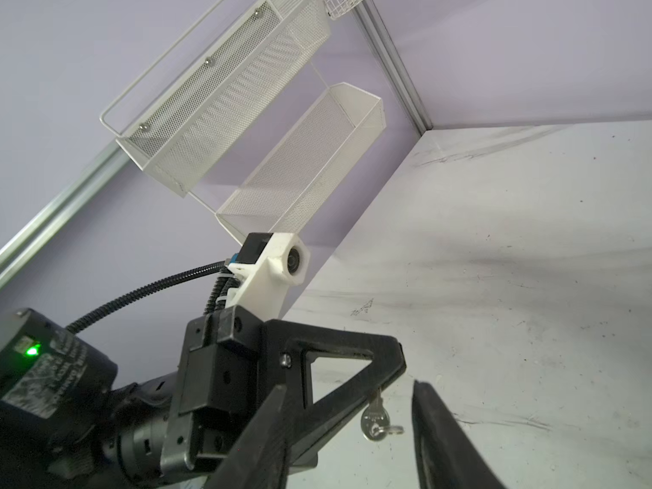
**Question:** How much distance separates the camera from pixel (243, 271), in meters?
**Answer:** Approx. 0.214 meters

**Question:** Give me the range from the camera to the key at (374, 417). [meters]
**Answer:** Approx. 0.146 meters

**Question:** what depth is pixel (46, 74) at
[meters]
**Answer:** Approx. 0.413 meters

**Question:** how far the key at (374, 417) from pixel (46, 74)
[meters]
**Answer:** Approx. 0.565 meters

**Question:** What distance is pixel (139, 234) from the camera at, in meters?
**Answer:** Approx. 0.516 meters

